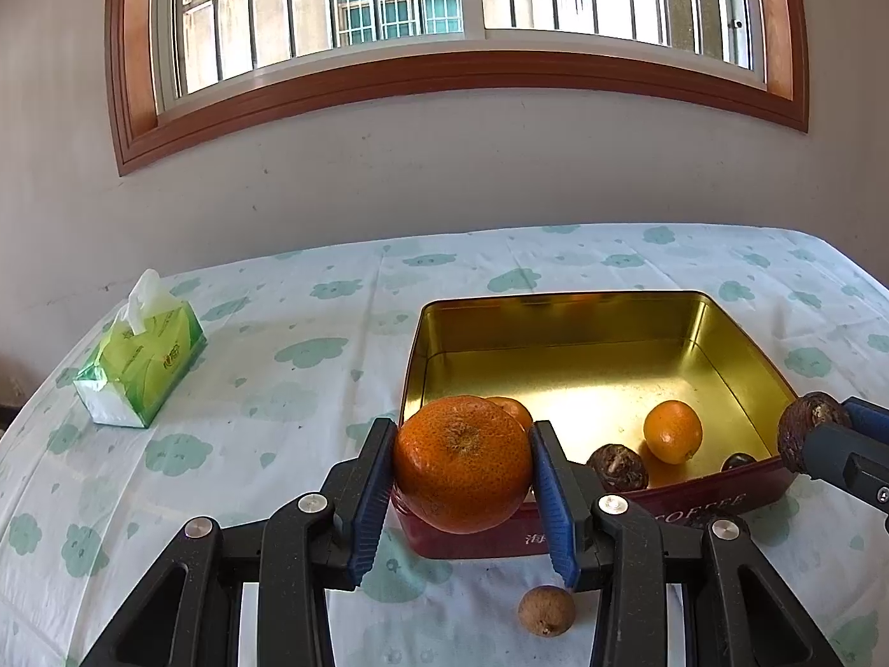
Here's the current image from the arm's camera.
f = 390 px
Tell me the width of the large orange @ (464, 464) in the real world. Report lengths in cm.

3.8

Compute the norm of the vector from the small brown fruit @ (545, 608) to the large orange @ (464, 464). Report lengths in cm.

9.4

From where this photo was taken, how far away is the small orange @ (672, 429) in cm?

19.8

